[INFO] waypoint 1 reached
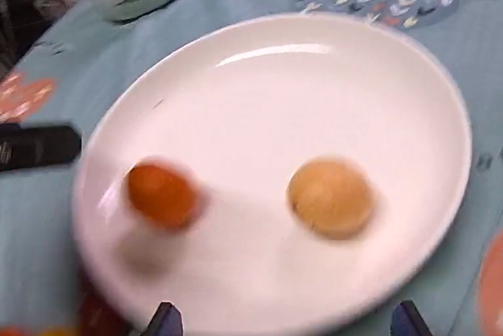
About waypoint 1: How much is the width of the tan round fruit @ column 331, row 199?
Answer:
4.7 cm
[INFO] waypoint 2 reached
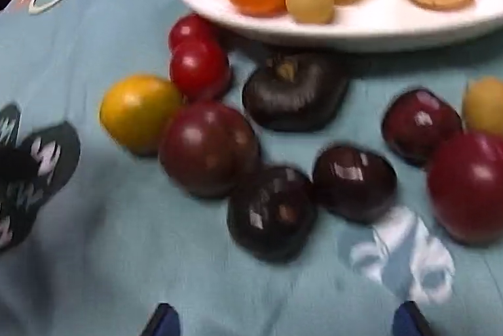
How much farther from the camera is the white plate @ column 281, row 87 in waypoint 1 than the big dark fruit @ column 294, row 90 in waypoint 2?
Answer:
12.6 cm
